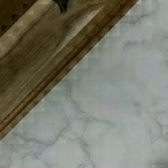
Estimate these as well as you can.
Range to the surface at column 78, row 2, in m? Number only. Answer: 0.527
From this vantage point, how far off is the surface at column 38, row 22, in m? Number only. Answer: 0.517
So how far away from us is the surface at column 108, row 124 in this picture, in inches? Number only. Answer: 20.9
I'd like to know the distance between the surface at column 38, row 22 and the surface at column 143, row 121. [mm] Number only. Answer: 184
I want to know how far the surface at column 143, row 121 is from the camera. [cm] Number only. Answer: 53.8
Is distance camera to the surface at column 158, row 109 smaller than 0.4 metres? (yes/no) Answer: No.
